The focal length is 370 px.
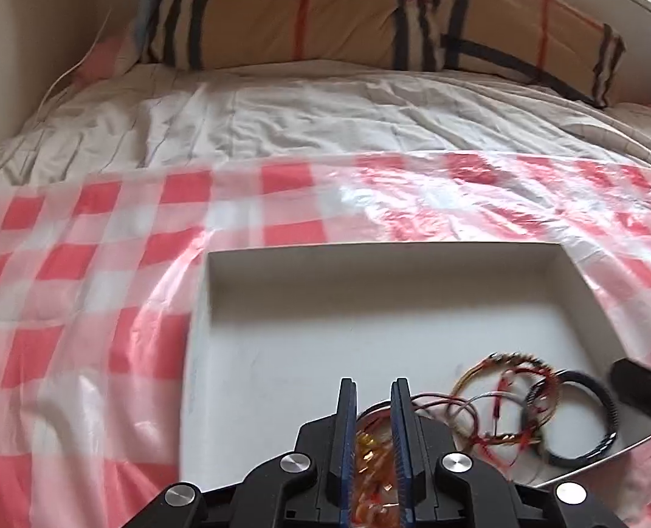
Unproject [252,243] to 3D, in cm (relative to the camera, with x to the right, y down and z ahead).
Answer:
(-6.5, -1.9, 33.3)

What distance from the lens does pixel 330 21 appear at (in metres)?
0.64

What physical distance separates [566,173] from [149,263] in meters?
0.52

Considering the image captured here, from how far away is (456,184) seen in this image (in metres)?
0.41

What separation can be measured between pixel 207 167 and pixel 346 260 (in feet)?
0.81

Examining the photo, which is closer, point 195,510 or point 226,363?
point 195,510

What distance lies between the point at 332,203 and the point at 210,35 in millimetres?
543

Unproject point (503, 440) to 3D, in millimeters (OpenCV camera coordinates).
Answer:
(103, 103, 185)

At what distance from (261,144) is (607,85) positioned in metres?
0.95

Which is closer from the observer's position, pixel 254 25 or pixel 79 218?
pixel 79 218

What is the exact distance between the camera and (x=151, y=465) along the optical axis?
0.17 meters

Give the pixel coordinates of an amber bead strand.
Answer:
(371, 484)

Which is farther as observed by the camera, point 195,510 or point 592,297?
point 592,297

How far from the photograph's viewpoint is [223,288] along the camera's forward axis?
26.5 cm

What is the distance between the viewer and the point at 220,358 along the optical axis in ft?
0.76

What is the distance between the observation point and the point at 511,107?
0.61 meters

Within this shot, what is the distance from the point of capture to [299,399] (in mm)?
214

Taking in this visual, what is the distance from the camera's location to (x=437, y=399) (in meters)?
0.21
